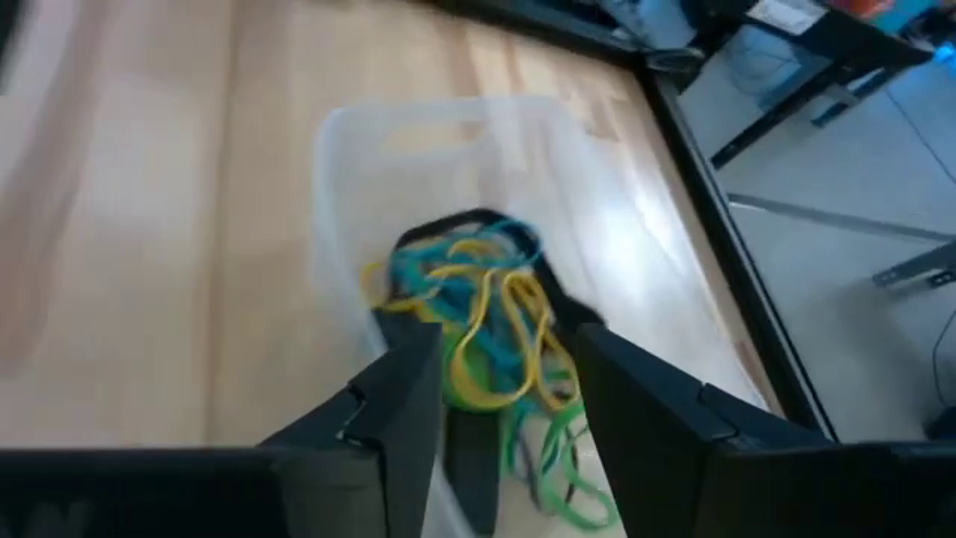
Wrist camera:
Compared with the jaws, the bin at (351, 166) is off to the left.
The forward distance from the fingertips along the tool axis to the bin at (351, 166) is 17.7 cm.
